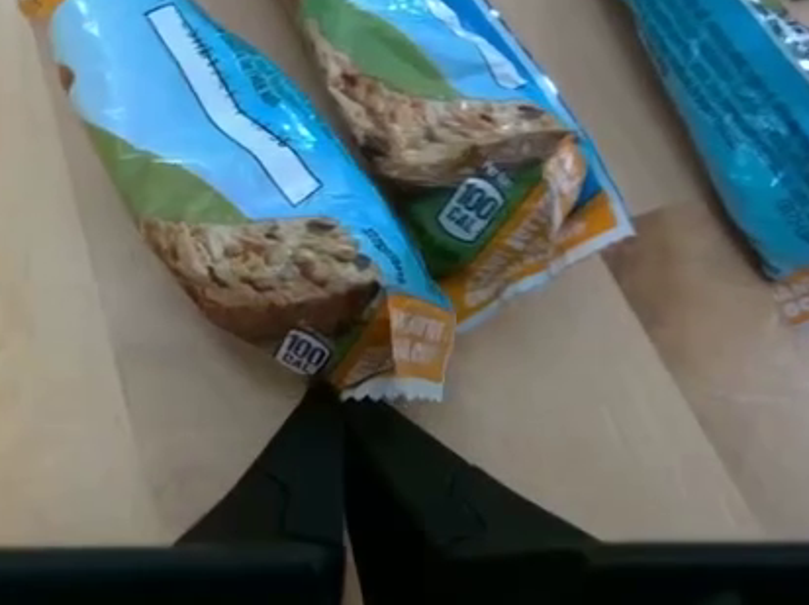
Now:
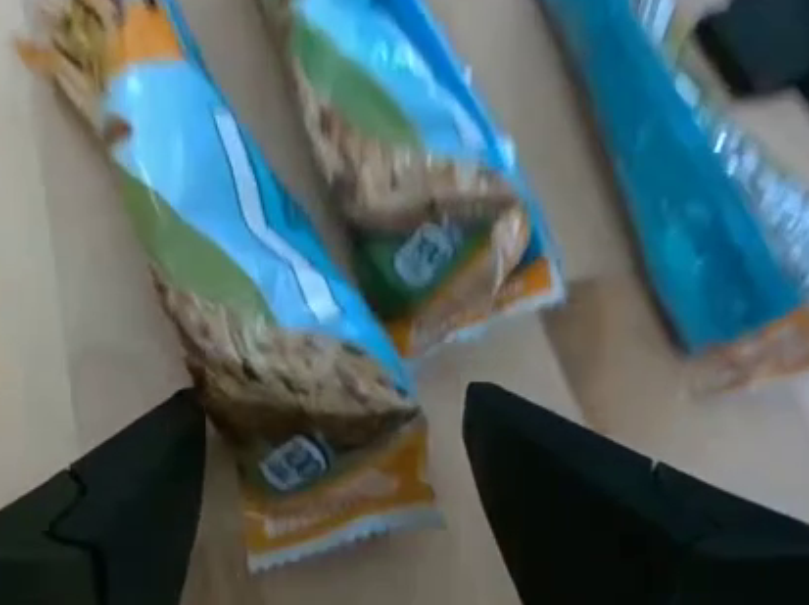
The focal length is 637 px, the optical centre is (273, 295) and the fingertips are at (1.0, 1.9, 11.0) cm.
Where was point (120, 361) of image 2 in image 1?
[166, 353]
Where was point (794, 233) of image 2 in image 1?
out of view
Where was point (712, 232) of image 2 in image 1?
[788, 141]
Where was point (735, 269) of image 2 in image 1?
out of view
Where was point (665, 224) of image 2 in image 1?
[733, 139]
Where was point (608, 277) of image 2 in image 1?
[676, 207]
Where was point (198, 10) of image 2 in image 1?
out of view
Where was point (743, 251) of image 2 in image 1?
out of view
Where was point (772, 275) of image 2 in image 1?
out of view
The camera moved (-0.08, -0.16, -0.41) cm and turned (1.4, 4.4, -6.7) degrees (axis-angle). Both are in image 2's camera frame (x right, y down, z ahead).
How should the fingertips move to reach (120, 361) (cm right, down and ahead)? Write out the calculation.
Match in image 1: (166, 353)
Lens distortion: small
Without the rotation = (166, 353) rotated by (-1.4, -4.4, 6.7) degrees = (108, 354)
Disparity in x = 108 − 120 = -12 px
Pixels from centre = 108 − 273 = -165 px
Depth = (focal length × move right − pixels from centre × move ahead) / disparity = (637 × (-0.08) − (-165) × (-0.41)) / (-12) = (-50.96 − 67.65) / (-12) = -118.61 / (-12) = 9.9 cm
Right of the camera = (x − centre x) × depth / focal length = (120 − 273) × 9.9 / 637 = -2.4 cm
Down from the camera = (y − centre y) × depth / focal length = (361 − 295) × 9.9 / 637 = 1.0 cm
From the fingertips = (right, down, depth) − fingertips = (-2.4, 1.0, 9.9) − (1.0, 1.9, 11.0) = (-3.4, -0.9, -1.1) cm
Between the fingers? maybe
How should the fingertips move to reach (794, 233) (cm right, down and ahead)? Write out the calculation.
Match in image 1: out of view, so can't triangulate
Depth by eye ≈ 10.7 cm
Right of the camera ≈ 8.9 cm
Down from the camera ≈ -1.0 cm
From the fingertips = (right, down, depth) − fingertips = (8.9, -1.0, 10.7) − (1.0, 1.9, 11.0) = (7.9, -2.9, -0.3) cm
Between the fingers? no
